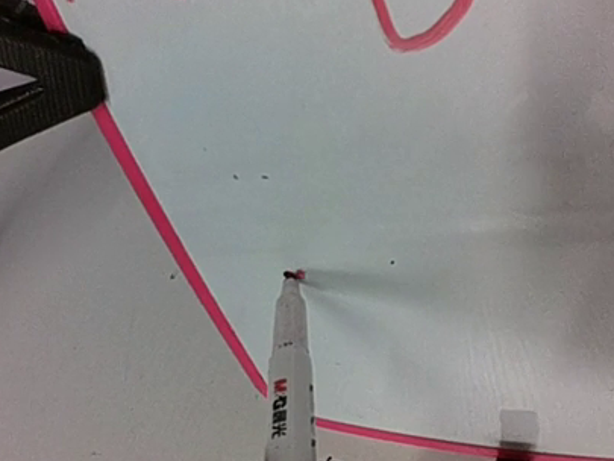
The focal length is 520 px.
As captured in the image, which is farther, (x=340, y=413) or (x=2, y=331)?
(x=2, y=331)

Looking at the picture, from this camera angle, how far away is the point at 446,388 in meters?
0.156

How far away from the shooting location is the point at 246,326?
17.6cm

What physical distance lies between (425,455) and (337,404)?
0.165 feet

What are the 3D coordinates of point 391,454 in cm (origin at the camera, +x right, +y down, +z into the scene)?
(3.7, 9.6, 20.9)

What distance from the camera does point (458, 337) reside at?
13.8cm

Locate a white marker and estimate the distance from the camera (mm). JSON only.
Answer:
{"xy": [282, 393], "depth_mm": 107}

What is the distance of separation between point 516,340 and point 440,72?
0.077 metres

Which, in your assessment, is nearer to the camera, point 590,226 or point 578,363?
point 590,226

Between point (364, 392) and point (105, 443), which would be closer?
point (364, 392)

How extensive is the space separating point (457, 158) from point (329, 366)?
0.096 meters

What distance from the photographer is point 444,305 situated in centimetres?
13.2

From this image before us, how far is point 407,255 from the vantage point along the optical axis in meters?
0.125

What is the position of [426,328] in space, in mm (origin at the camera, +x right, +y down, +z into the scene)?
(33, 27, 140)

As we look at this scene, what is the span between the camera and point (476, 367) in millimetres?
144

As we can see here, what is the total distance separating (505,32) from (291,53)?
0.042 m

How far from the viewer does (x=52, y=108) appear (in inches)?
4.85

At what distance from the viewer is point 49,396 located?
31.0 cm
